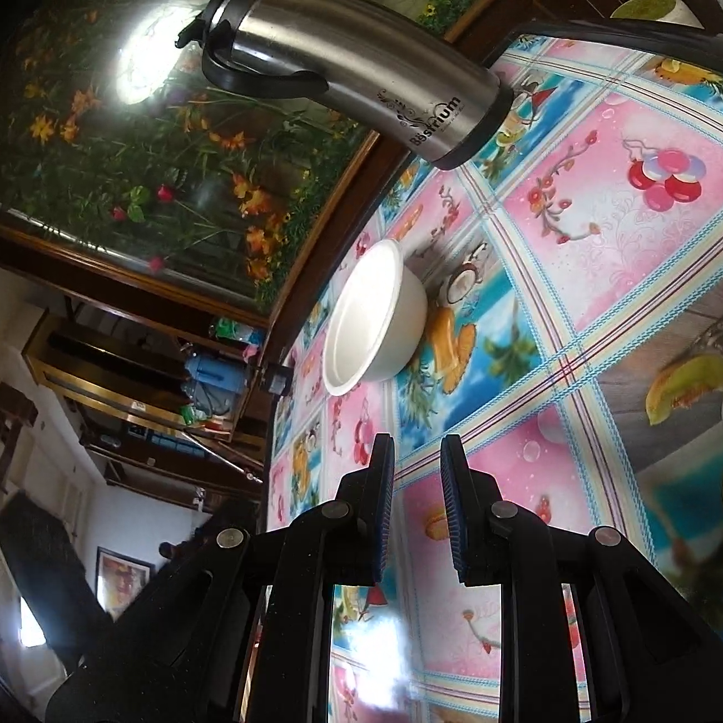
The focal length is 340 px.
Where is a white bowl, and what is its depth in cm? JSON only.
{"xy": [378, 295], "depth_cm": 30.5}
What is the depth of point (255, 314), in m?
1.457
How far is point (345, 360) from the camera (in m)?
0.301
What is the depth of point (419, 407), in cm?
23.5
